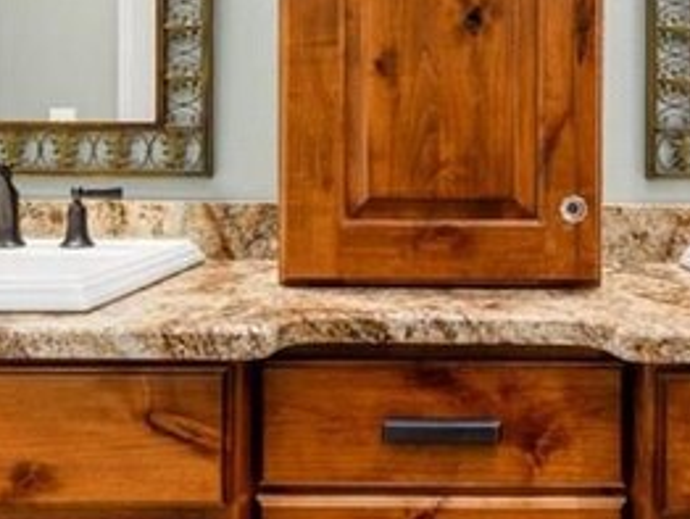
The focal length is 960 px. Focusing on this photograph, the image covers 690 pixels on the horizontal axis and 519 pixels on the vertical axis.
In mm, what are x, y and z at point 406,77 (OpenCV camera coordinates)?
(85, -248, 1280)

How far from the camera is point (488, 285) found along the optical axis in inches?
51.5

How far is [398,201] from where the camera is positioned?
1304 mm

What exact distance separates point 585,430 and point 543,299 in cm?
20

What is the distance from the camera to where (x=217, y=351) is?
1.05m

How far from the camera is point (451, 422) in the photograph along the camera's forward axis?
109 centimetres

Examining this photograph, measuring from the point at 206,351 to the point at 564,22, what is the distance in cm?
64

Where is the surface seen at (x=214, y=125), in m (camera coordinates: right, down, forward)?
(-0.22, -0.24, 1.69)

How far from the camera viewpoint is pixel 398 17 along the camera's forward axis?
4.17 feet

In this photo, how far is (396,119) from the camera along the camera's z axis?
4.23ft

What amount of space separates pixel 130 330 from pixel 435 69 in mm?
528

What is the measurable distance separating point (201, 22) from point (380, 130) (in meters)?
0.53

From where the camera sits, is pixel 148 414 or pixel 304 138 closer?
pixel 148 414

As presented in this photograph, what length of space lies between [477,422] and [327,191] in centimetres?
39

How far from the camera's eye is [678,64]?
1571 mm

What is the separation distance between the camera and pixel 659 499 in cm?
104

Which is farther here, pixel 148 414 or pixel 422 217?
pixel 422 217

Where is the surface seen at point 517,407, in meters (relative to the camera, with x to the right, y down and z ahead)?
(0.20, 0.16, 1.09)

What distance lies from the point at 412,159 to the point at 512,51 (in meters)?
0.20

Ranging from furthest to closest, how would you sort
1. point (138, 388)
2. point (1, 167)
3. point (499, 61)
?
point (1, 167), point (499, 61), point (138, 388)

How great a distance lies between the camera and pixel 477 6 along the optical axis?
1.26 metres

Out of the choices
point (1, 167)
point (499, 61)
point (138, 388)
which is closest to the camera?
point (138, 388)
